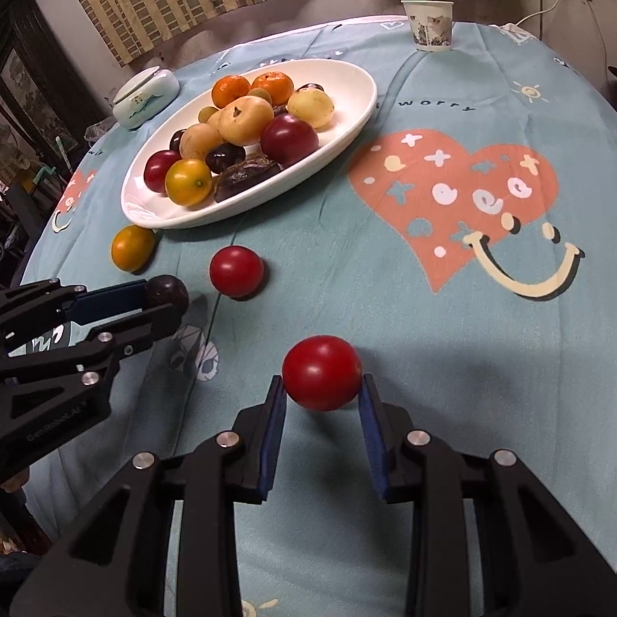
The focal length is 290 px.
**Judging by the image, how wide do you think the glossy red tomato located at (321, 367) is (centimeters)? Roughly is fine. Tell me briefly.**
Close to 3 centimeters.

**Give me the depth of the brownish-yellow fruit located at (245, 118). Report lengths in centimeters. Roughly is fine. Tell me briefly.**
Looks like 17 centimeters.

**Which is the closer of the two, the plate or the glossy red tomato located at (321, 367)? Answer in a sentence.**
The glossy red tomato is closer to the camera.

